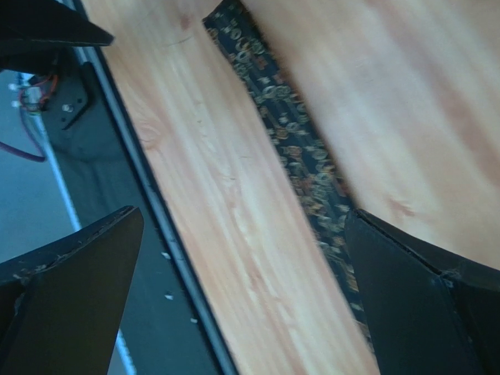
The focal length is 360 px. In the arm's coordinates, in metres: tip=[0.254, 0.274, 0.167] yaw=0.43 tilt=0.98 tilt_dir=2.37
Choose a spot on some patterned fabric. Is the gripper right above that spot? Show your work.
Patterned fabric: at (316, 179)
Going straight down, the gripper lands at: (333, 196)
Error right in the picture ~ -0.013 m
Error up in the picture ~ 0.013 m
Picture right, in the arm's axes = (cos(yaw), sin(yaw)) = (cos(0.43), sin(0.43)) = (0.909, 0.417)
Picture up, in the arm's axes = (-sin(yaw), cos(yaw)) = (-0.417, 0.909)
Move = error right * picture right + error up * picture up = -0.013 * (0.909, 0.417) + 0.013 * (-0.417, 0.909) = (-0.017, 0.006) m
Target = tip + move = (0.254, 0.274) + (-0.017, 0.006) = (0.237, 0.280) m
Length of the move = sqrt((-0.017)**2 + 0.006**2) = 0.018 m
Lined up (within 0.02 m)? 0.018 < 0.02, so yes
